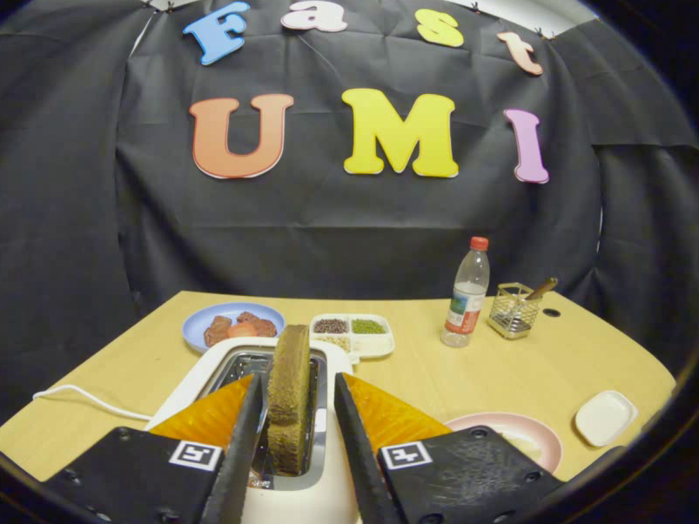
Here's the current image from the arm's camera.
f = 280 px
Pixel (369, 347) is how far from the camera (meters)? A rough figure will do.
Approximately 0.48 meters

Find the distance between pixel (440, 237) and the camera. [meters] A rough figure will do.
Approximately 0.84 meters

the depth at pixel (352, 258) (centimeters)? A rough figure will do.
Approximately 82 centimeters

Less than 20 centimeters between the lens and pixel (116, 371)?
No

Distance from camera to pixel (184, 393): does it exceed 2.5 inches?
Yes

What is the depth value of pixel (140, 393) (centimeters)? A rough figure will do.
Approximately 29 centimeters

